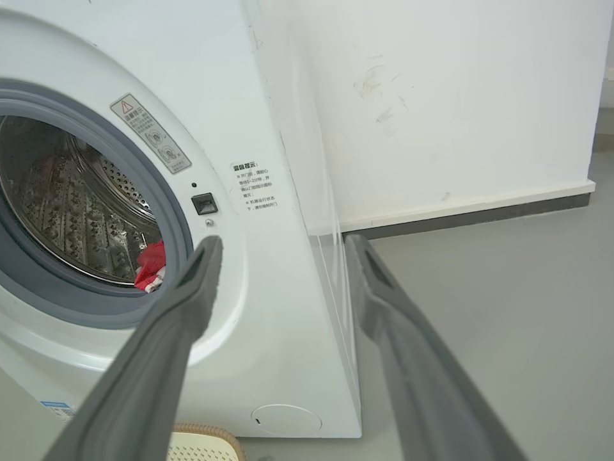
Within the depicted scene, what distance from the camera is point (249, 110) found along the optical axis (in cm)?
24.7

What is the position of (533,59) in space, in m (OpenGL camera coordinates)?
(0.504, 0.380, -0.719)

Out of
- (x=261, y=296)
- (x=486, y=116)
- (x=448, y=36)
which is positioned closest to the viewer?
(x=261, y=296)

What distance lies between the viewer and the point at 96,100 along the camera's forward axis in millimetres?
265

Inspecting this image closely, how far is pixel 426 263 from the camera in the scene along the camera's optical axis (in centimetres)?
86.8

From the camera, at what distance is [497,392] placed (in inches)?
22.24

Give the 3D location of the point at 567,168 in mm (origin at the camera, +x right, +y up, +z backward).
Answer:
(675, 162, -851)

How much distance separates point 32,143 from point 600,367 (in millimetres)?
1062

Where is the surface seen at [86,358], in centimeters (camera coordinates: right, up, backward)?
(-35.9, -20.9, -47.8)

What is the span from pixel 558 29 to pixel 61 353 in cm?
115.0

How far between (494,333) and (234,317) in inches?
21.61

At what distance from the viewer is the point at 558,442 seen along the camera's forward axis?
1.587 feet

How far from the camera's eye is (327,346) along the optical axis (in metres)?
0.400

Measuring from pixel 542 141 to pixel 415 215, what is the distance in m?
0.349

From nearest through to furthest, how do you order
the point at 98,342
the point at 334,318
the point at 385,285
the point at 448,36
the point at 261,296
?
the point at 385,285 < the point at 261,296 < the point at 334,318 < the point at 98,342 < the point at 448,36

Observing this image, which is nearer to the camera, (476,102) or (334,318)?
(334,318)

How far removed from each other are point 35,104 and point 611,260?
3.475 ft

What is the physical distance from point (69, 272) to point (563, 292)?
0.966m

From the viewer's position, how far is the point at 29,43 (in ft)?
0.780

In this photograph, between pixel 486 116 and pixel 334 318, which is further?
pixel 486 116

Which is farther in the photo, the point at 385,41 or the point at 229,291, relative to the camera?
the point at 385,41

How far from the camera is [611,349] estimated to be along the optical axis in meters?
0.576

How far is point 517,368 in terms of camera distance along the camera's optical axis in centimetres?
59.1
